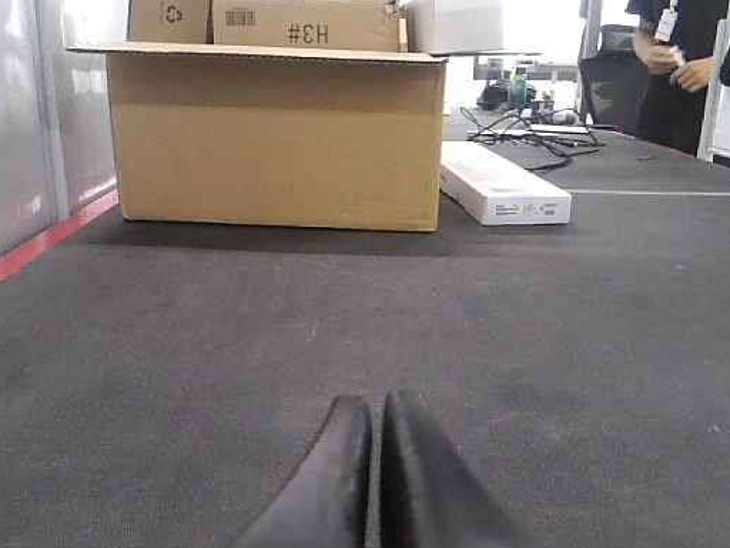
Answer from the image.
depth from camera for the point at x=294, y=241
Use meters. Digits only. 0.945
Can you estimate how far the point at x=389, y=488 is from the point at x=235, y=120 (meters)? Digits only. 0.900
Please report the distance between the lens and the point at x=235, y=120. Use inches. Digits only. 37.6
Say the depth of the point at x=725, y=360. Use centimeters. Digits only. 61.4
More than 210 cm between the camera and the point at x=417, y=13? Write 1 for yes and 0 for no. 0
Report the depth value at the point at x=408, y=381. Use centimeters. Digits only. 56.4
